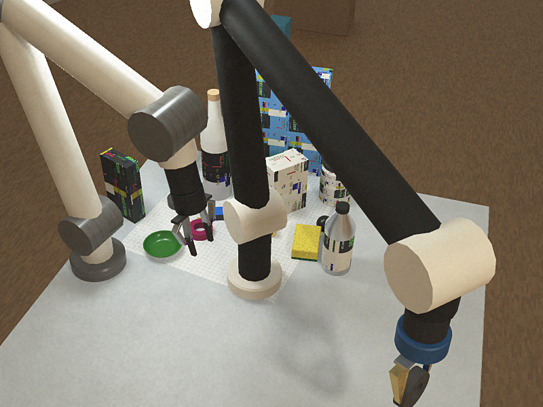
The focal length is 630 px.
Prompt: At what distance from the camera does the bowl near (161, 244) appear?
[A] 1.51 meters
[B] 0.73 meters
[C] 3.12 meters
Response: [A] 1.51 meters

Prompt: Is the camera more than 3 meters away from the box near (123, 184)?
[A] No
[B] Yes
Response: [A] No

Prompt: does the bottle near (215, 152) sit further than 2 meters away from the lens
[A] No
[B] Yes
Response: [A] No

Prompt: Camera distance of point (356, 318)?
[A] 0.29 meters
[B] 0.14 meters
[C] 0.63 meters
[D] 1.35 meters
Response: [D] 1.35 meters

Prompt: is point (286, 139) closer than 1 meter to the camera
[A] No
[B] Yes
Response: [A] No

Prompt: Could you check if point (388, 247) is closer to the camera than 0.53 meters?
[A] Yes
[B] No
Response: [B] No

